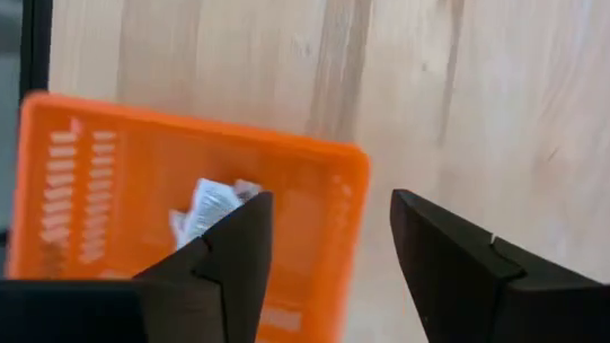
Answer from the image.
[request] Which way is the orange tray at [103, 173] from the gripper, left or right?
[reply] The answer is left.
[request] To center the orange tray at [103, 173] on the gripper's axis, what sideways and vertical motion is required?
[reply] You'd move 4.7 in to the left and 1.3 in down.
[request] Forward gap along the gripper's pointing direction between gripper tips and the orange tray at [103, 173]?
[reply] Roughly 3.5 in ahead of the tips.
